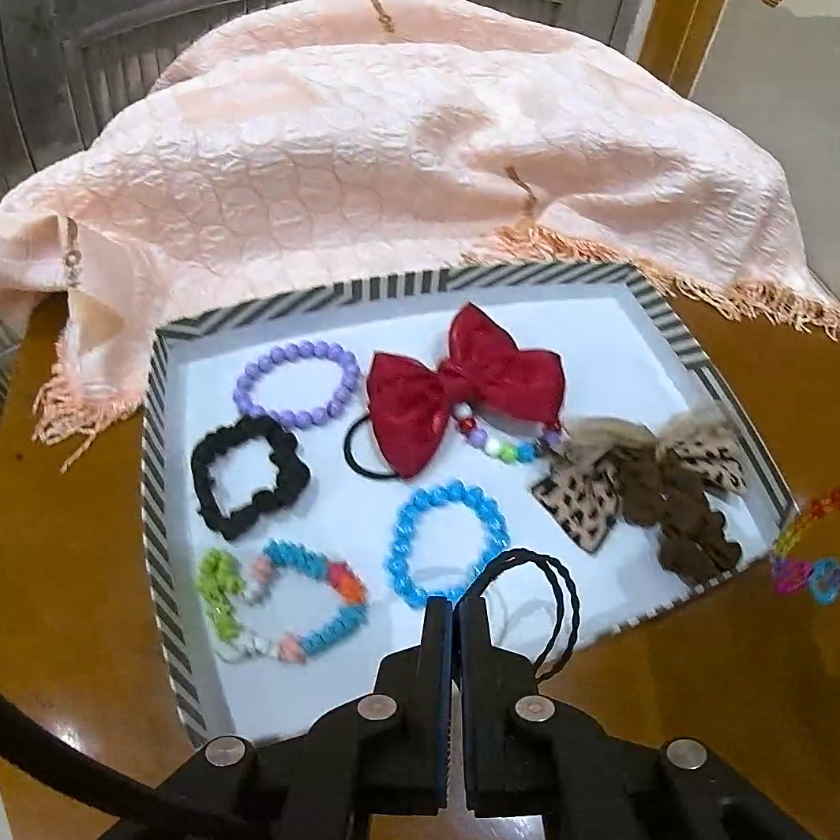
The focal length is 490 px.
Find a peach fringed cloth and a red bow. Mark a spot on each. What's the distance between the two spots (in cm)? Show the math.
Peach fringed cloth: at (363, 133), depth ~ 25.0 cm
Red bow: at (411, 400), depth ~ 24.4 cm
Gap in the image plane ~ 18.9 cm
Depth gap = 25.0 - 24.4 = 0.6 cm
Straight-line distance = sqrt(gap in the image plane**2 + depth gap**2) = sqrt(18.9**2 + 0.6**2) = 18.9 cm
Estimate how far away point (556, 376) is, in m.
0.256
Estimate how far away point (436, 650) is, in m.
0.098
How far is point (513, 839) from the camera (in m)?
0.173
